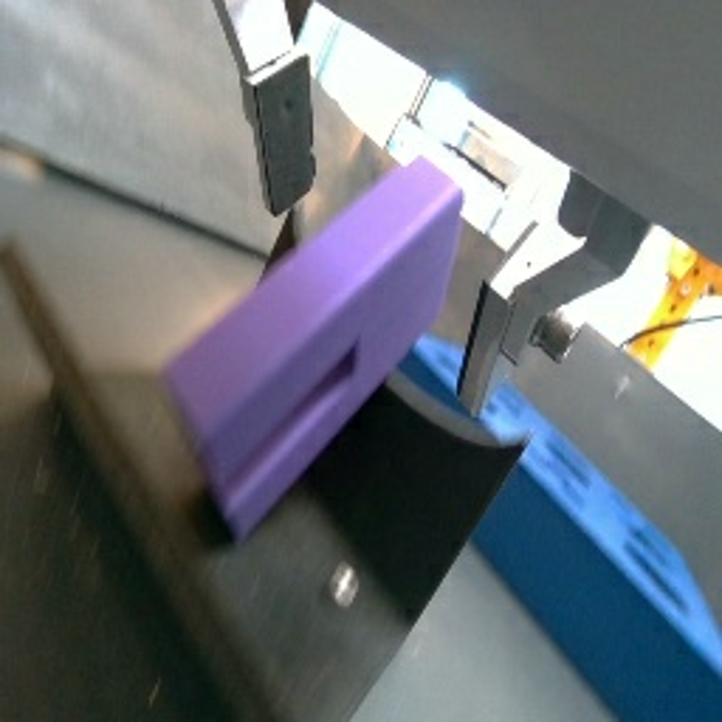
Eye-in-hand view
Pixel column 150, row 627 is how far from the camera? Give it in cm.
approximately 10.7 cm

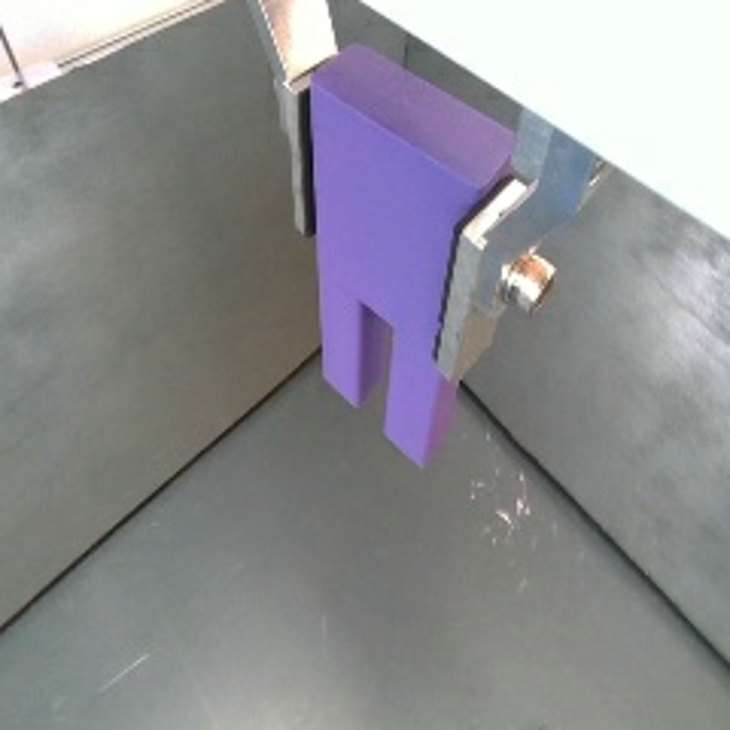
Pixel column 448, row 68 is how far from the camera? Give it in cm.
approximately 40.5 cm

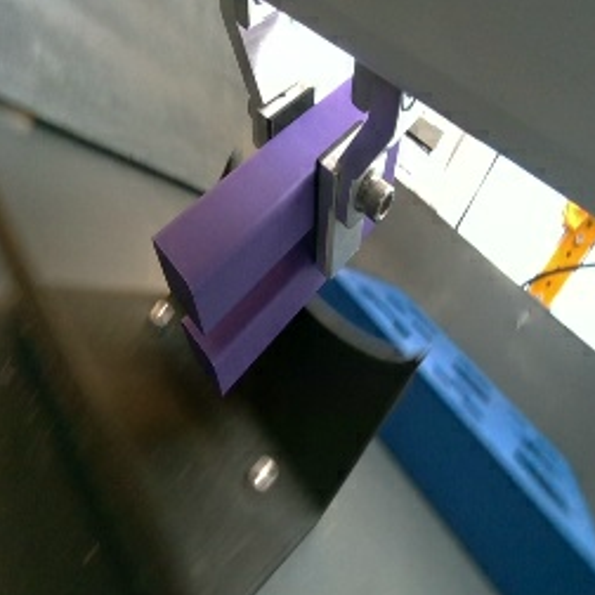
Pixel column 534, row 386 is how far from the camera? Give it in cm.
approximately 48.7 cm

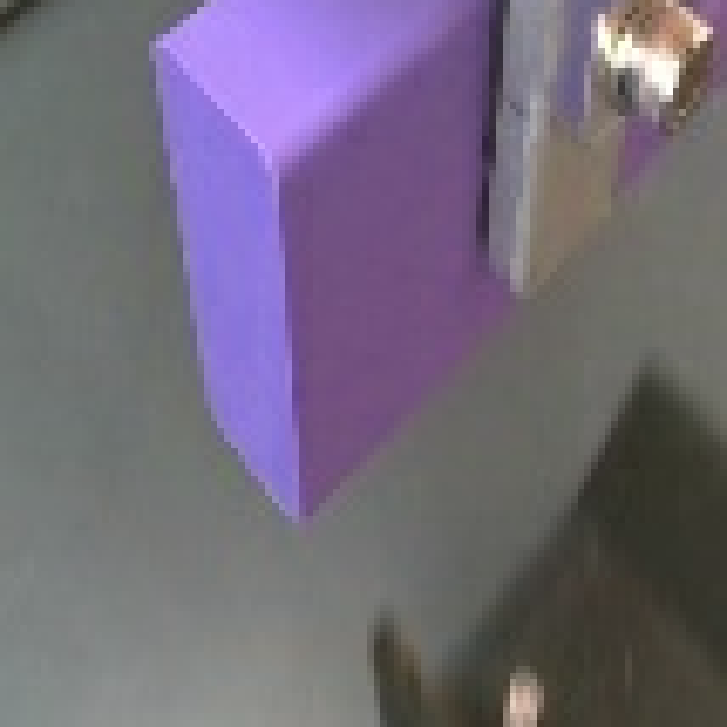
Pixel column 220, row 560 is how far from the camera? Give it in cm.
approximately 32.1 cm

